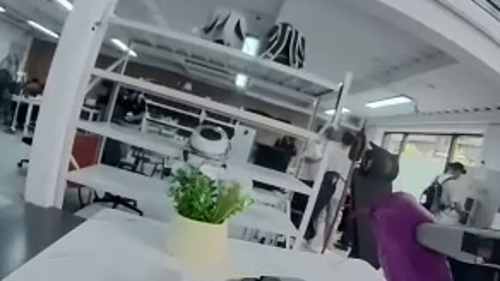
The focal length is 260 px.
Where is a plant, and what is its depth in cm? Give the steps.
Position in the image: (206, 199)
Edges: (171, 184), (238, 211)
Size in the image = √((238 − 171)² + (211 − 184)²) = 72 px
Physical size ≈ 13.8 cm
Distance from the camera = focal length × physical size ÷ size in the image = 260 × 13.8 ÷ 72 = 49.8 cm
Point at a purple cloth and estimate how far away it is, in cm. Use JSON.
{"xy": [420, 276], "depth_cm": 23.0}
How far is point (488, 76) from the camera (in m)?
2.08
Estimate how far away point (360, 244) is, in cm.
103.1
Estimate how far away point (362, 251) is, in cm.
103.0
